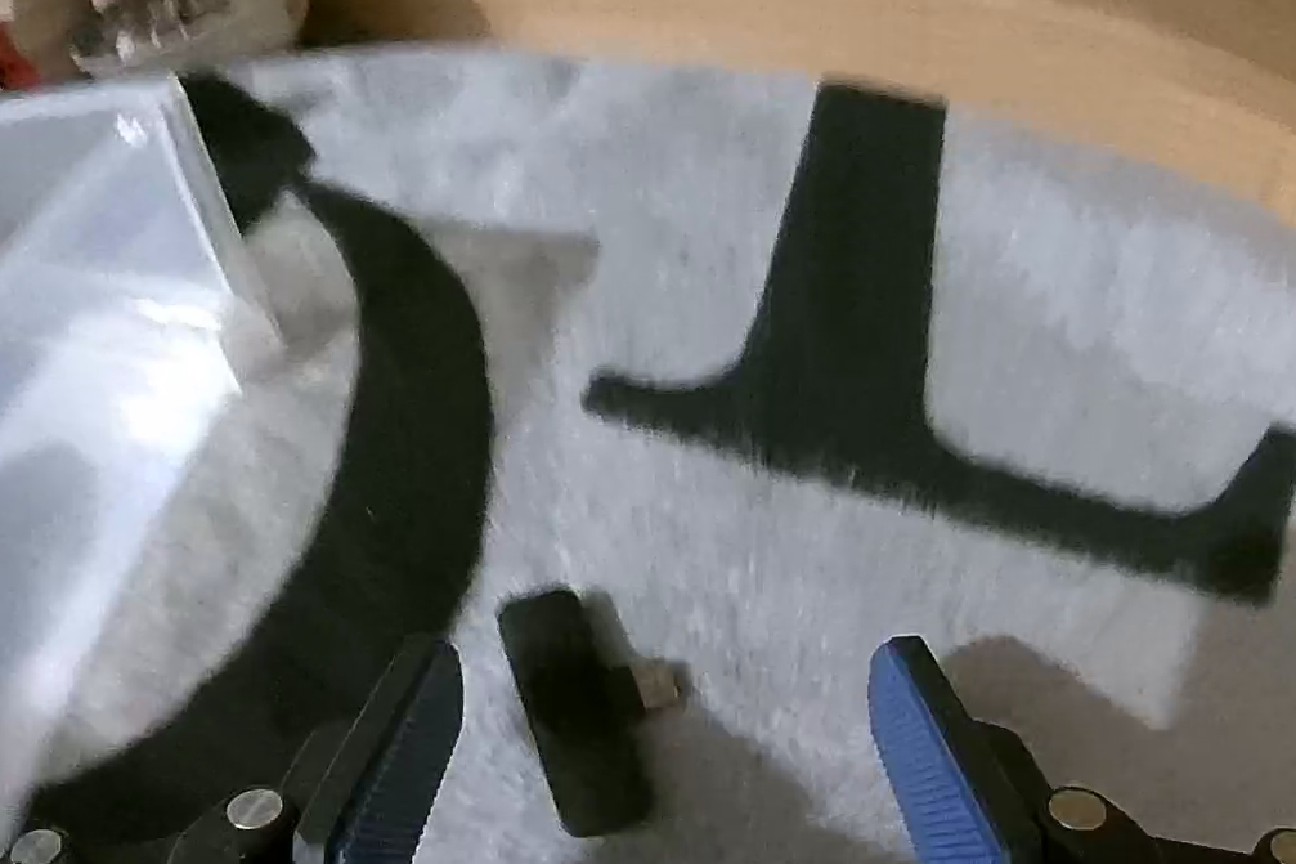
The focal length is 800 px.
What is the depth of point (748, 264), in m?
0.19
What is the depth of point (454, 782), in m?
0.12
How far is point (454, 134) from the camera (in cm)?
22.6
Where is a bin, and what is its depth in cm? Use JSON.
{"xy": [40, 301], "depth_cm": 18.4}
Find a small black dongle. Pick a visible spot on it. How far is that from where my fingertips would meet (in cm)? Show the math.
Where the fingertips would meet: pixel (668, 677), depth: about 12.9 cm
Small black dongle: pixel (574, 726), depth: about 13.0 cm
Forward = object depth - fingertip depth = 13.0 - 12.9 = 0.1 cm
Right of the fingertips: about -1.6 cm
Down from the fingertips: about 0.9 cm
Total distance = sqrt(forward^2 + right^2 + down^2) = sqrt(0.1^2 + (-1.6)^2 + 0.9^2) = 1.8 cm
